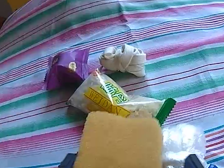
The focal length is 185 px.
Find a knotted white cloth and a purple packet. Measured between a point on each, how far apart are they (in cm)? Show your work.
Knotted white cloth: at (123, 60), depth ~ 19.9 cm
Purple packet: at (66, 72), depth ~ 20.9 cm
Difference in the image plane ~ 7.0 cm
Depth difference = 20.9 - 19.9 = 1.0 cm
Straight-line distance = sqrt(difference in the image plane**2 + depth difference**2) = sqrt(7.0**2 + 1.0**2) = 7.1 cm
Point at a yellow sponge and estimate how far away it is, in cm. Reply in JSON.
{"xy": [117, 161], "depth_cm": 10.5}
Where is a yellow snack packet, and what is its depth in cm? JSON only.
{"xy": [108, 95], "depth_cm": 17.8}
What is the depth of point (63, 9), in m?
0.279
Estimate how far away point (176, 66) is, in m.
0.216
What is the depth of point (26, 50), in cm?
29.1
